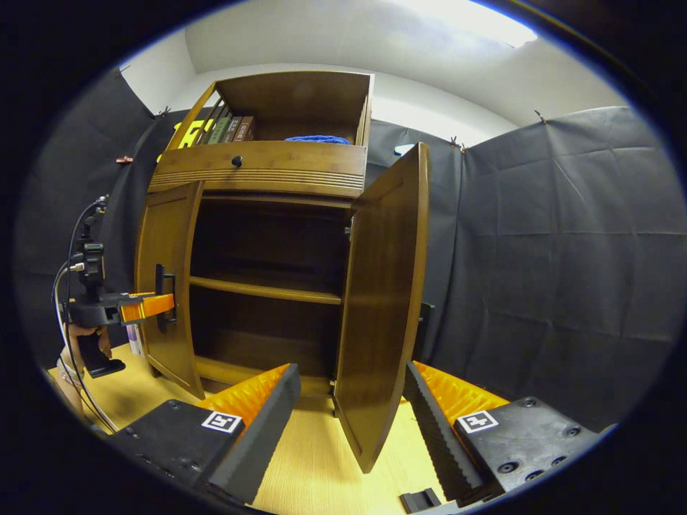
Has point (483,119) got more than 830 mm of space between it and the camera? Return a boolean. true
Has point (202,257) got more than 1000 mm of space between it and the camera? Return a boolean. false
Has point (456,121) got more than 600 mm of space between it and the camera? Return a boolean. true
Has point (410,300) got more than 300 mm of space between it and the camera? Return a boolean. false
Has point (444,290) got more than 2600 mm of space between it and the camera? Return a boolean. false
Has point (487,132) got more than 800 mm of space between it and the camera? Return a boolean. true
What is the depth value of point (223,316)? [mm] about 756 mm
